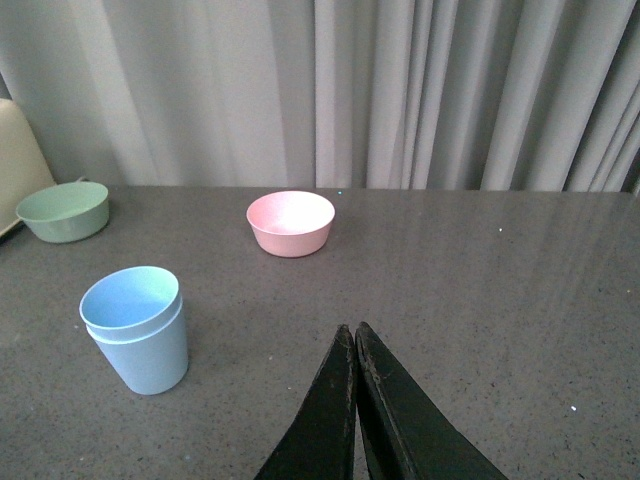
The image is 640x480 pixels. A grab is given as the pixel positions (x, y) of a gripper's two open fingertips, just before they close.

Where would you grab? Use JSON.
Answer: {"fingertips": [[82, 339], [190, 302]]}

